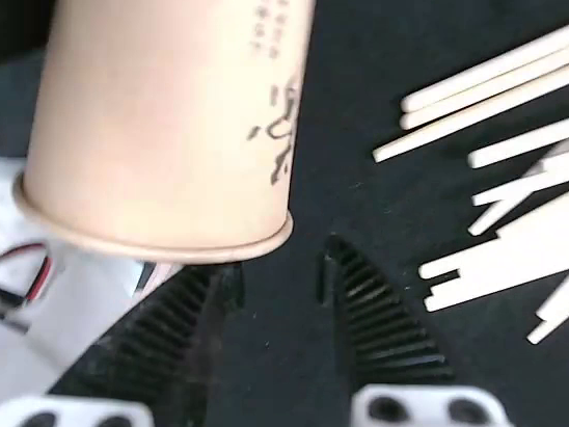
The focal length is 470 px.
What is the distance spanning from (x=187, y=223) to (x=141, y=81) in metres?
0.033

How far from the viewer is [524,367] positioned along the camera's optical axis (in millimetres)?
228

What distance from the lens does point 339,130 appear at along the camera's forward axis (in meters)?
0.162

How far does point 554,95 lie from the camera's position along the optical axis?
0.162 metres

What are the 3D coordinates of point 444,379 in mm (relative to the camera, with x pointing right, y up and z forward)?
(29, -30, 87)

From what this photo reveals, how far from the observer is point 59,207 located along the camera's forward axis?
10.8 cm

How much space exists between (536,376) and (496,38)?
6.43 inches

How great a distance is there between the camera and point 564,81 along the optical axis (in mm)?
159

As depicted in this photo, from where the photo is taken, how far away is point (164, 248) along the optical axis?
0.110 metres

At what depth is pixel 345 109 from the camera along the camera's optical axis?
0.521ft

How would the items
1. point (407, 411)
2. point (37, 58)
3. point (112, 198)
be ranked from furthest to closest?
point (37, 58) > point (112, 198) > point (407, 411)

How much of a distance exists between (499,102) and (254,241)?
0.328 ft

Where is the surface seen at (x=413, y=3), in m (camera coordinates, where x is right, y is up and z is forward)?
(0.040, 0.064, 0.144)

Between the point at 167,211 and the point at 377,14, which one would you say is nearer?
the point at 167,211

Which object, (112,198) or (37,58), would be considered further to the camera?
(37,58)

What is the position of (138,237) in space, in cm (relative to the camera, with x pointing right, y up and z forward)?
(-3.4, -0.6, 10.8)

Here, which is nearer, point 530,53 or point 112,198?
point 112,198

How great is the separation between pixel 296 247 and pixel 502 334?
10.5 centimetres

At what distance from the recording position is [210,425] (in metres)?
0.229

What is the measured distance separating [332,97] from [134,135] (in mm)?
77

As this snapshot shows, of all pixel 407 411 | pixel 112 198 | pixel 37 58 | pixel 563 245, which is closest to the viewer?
pixel 407 411

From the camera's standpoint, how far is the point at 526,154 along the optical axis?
17.3 cm

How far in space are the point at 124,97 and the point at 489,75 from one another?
0.389ft
